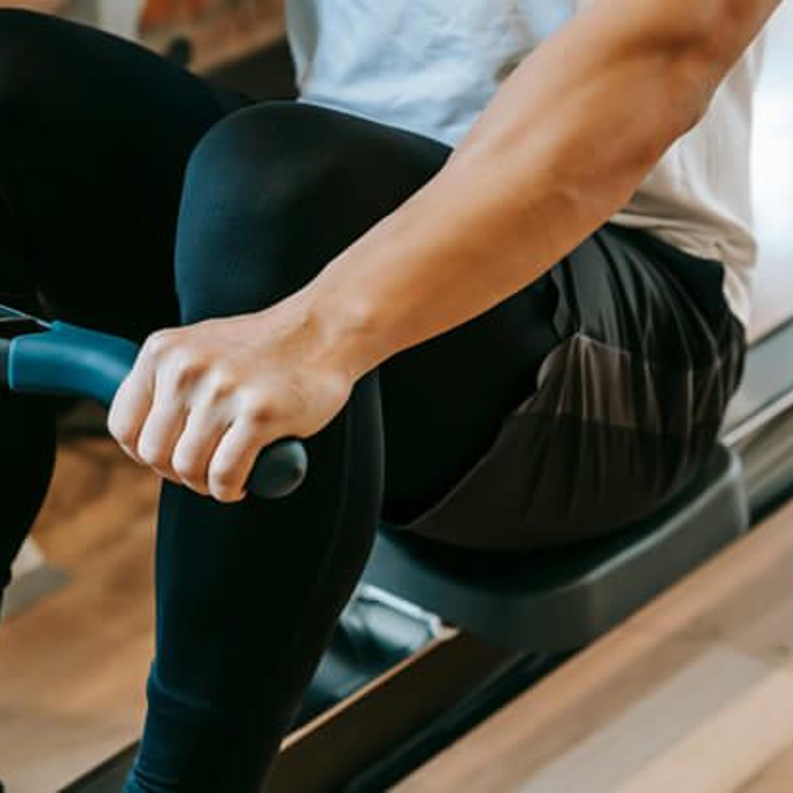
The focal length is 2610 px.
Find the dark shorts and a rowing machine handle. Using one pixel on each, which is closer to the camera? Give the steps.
Dark shorts: pixel (605, 399), depth ≈ 191.4 cm
Rowing machine handle: pixel (29, 355), depth ≈ 162.1 cm
Compare the depths: 162.1 < 191.4
Answer: rowing machine handle
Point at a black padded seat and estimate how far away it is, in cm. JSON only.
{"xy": [564, 574], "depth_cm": 205.1}
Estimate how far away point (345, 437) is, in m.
1.712
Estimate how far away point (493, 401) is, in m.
1.843
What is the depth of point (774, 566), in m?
2.572
